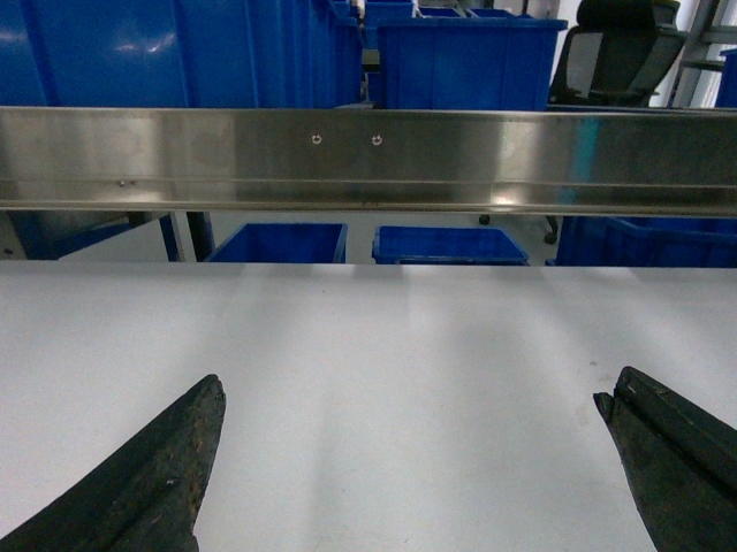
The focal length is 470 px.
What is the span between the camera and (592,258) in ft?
3.146

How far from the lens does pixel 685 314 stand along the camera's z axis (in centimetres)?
47.4

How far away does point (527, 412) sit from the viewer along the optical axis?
1.166 feet

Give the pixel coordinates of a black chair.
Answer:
[615,52]

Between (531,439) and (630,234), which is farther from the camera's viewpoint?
(630,234)

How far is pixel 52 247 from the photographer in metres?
0.724

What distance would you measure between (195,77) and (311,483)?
0.364 m

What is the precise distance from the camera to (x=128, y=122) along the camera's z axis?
429mm

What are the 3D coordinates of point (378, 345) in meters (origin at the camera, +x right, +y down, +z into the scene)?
(0.000, 0.053, 0.423)

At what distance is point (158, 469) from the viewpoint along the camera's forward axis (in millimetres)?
75

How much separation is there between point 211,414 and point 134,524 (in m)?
0.025

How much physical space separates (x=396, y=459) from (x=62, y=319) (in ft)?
1.191

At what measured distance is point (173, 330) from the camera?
0.439 meters

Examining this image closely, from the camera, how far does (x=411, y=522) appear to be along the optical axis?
0.276 meters

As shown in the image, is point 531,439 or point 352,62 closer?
point 531,439

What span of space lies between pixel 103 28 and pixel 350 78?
0.557m

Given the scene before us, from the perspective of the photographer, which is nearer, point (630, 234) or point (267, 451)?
point (267, 451)

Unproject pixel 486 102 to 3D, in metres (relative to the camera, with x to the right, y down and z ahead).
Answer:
(0.214, -0.368, 0.925)
